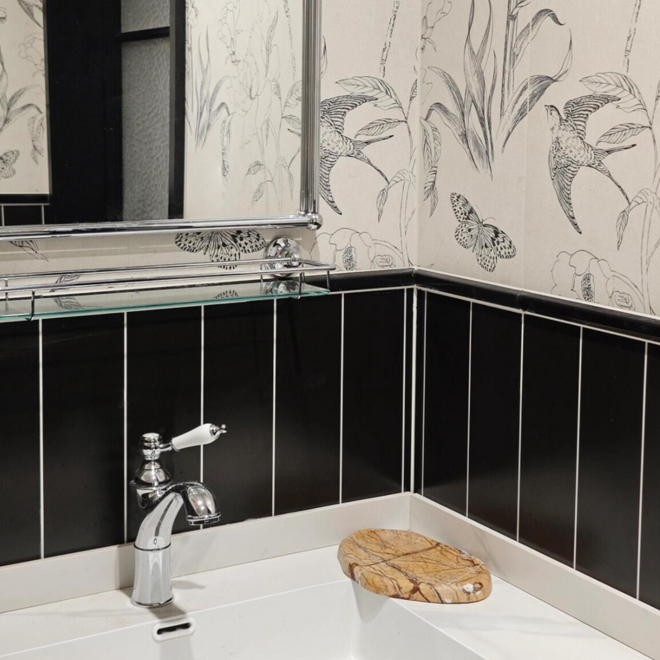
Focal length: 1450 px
Operator: At what distance from the camera does the vertical black tile at column 610, row 459 appear, in metres? Round it. Just the number.
Robot: 1.2
Operator: How much distance separates the camera from the marble soap dish, in metres? Round it. Just the number.
Robot: 1.3
Operator: What depth would a depth sensor at the camera report for the surface at column 525, row 128, in metres? Round it. Just the number.
Robot: 1.2
Operator: More than 0.6 m between the camera and the surface at column 476, row 316? Answer yes or no.
Robot: Yes.
Operator: The marble soap dish at column 412, row 568 from the vertical black tile at column 610, row 459, distance, in metres? Round it. Just the number.
Robot: 0.2
